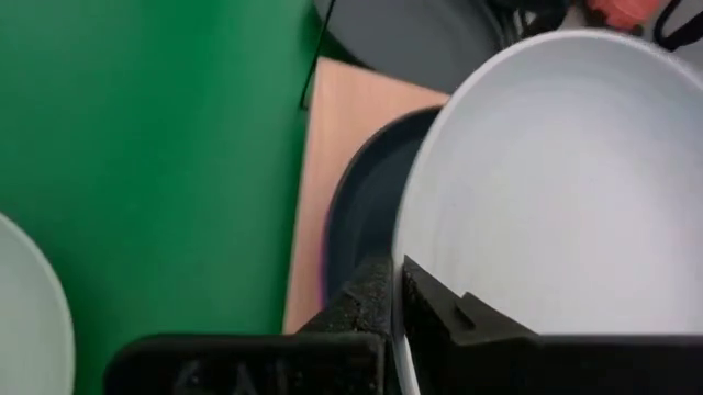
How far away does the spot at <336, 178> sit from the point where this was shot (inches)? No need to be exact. 8 inches.
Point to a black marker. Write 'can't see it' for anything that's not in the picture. can't see it
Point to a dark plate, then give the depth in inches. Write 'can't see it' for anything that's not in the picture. <363, 209>, 7 inches
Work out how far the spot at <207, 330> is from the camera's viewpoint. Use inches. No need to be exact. 7 inches.
